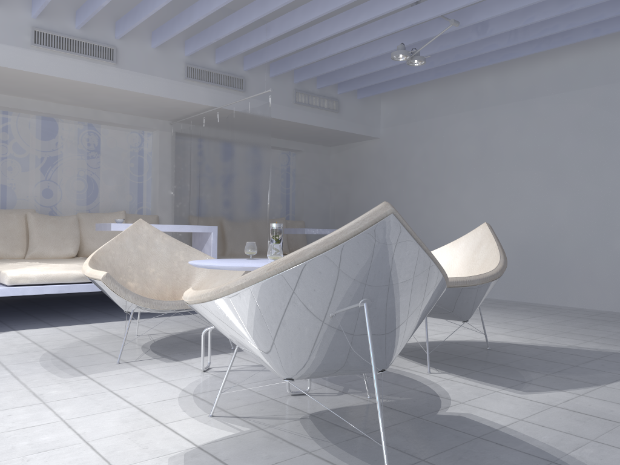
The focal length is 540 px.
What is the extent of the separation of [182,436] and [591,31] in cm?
484

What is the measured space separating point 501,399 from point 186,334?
2.09 meters

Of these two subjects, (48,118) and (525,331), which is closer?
(525,331)

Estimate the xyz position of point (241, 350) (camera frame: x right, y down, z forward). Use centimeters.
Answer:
(-39, 68, 307)

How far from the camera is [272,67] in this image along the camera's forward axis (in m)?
6.03

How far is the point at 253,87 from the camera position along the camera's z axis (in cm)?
593

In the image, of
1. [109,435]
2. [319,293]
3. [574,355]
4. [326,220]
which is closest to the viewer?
[319,293]

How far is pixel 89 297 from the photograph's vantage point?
18.1 feet

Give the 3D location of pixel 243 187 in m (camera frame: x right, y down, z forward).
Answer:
(-0.64, -0.43, 5.14)

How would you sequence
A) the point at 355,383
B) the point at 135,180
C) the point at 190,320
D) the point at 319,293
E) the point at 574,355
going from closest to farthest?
1. the point at 319,293
2. the point at 355,383
3. the point at 574,355
4. the point at 190,320
5. the point at 135,180

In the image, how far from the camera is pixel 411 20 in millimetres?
4517

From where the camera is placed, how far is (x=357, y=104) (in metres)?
6.97

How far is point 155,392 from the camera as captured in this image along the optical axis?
2.23m

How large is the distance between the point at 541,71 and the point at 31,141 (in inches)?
210

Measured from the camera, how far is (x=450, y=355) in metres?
3.03

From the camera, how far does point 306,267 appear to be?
1466 millimetres

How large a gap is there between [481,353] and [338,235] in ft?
6.56

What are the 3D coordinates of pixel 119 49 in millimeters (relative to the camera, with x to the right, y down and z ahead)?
(-1762, -1689, 4968)

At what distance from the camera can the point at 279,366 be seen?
1640 millimetres

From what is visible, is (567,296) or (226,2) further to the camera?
(567,296)

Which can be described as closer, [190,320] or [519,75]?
[190,320]

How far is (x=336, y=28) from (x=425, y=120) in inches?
92.3

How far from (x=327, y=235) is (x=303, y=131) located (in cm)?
552
